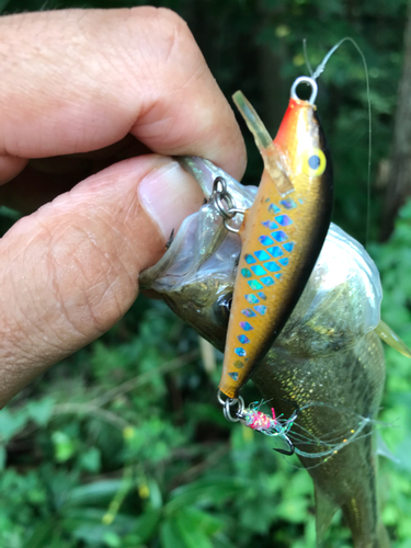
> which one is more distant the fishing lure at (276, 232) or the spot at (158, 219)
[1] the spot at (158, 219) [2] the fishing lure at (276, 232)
1
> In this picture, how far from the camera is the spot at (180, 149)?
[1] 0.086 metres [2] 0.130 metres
2
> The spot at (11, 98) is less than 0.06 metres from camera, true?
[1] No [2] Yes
1
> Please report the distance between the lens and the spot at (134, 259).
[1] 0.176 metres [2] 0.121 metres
2
